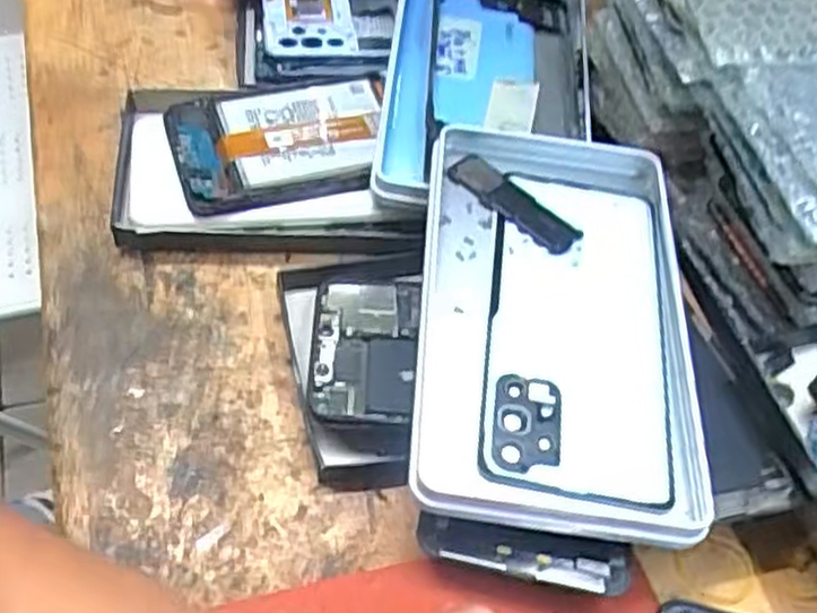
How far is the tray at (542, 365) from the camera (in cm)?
33.6
